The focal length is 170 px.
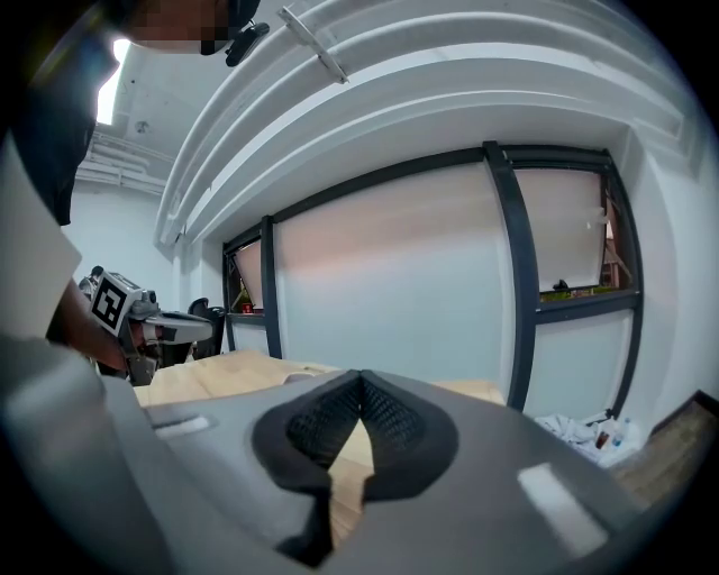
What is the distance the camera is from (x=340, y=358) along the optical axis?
3.677ft

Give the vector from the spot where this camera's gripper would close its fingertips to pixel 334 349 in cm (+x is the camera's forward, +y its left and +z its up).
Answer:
(103.2, 18.2, -38.7)

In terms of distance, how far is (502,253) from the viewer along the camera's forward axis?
0.717 metres

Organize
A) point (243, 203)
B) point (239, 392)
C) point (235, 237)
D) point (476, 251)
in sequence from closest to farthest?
point (239, 392), point (476, 251), point (243, 203), point (235, 237)

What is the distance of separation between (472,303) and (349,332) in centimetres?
74.8

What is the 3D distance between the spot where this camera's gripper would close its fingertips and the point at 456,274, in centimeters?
88.4

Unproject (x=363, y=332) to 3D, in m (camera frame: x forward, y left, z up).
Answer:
(1.044, -0.015, -0.289)

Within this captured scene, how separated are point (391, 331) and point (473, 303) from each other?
481 mm

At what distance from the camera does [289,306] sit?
1.306m

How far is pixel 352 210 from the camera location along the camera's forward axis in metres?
1.054

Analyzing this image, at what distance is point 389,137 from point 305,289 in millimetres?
1093

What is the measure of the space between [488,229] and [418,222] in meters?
0.380

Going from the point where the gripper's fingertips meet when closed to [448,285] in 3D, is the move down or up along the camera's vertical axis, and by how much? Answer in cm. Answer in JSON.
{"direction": "up", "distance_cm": 6.0}

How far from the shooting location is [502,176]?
0.618 meters

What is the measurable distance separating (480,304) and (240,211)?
179.2 cm

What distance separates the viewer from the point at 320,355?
119.3 cm

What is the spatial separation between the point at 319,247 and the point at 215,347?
1.109 metres

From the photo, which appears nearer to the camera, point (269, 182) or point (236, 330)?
point (269, 182)

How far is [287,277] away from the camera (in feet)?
4.293

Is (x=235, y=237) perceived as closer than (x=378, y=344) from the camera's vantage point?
No

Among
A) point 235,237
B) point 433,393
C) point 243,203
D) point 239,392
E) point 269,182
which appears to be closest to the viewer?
point 433,393

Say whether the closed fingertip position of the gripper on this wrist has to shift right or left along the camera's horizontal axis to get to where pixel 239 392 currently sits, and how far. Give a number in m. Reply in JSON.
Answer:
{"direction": "left", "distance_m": 0.431}

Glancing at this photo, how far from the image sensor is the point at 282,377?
2.010 ft

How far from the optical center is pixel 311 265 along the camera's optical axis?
1197mm

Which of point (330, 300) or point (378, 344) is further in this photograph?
point (330, 300)

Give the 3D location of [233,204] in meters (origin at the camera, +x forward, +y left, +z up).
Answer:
(1.139, 1.074, 0.692)

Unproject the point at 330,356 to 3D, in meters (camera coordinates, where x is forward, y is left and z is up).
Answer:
(1.155, 0.217, -0.499)
